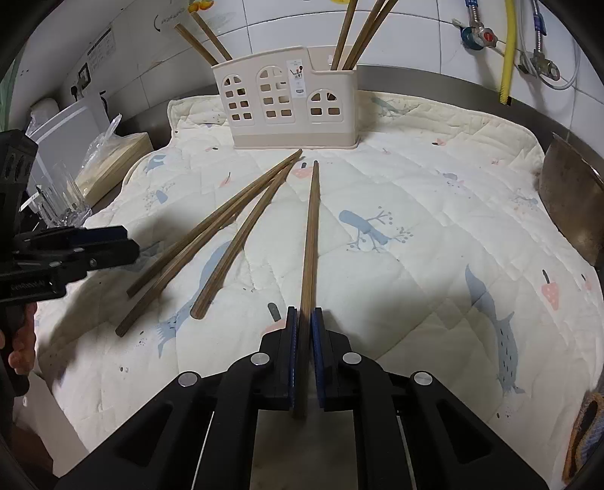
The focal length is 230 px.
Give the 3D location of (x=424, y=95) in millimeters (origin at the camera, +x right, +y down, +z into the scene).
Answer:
(196, -255, 263)

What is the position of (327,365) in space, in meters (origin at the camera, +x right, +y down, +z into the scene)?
(0.010, 0.040, 0.078)

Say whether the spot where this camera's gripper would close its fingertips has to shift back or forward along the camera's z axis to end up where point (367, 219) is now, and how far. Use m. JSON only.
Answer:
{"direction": "forward", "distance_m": 0.048}

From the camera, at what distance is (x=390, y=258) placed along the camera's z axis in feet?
0.486

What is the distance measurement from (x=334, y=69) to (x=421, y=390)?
295mm

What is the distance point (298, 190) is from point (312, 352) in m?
0.153

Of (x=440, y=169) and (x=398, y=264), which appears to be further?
(x=440, y=169)

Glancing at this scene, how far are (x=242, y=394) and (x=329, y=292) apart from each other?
3.41 inches

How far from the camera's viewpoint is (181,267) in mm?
167

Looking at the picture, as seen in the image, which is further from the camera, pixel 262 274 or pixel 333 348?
pixel 262 274

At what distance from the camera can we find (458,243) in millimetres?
149

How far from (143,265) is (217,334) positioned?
0.114 meters

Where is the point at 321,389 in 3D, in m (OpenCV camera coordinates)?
(0.007, 0.045, 0.069)

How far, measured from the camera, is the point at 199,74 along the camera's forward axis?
1.123ft

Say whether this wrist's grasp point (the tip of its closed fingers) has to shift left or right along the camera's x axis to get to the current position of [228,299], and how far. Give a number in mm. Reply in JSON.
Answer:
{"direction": "left", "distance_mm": 48}

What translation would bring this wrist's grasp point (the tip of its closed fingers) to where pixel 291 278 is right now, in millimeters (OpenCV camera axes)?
(-8, -22, 19)

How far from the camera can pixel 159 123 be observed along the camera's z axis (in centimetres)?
42.4

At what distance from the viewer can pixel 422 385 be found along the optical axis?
2.38 inches

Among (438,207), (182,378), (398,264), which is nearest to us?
(182,378)

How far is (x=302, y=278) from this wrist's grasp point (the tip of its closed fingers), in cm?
2.9

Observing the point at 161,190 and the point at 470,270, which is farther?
the point at 161,190

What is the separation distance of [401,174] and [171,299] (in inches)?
9.67

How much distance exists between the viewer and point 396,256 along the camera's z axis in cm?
14.9

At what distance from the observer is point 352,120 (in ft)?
0.822

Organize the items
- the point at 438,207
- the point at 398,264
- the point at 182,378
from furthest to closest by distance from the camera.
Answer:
the point at 438,207, the point at 398,264, the point at 182,378

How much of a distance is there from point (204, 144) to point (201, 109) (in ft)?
0.290

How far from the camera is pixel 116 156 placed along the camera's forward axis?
1.188ft
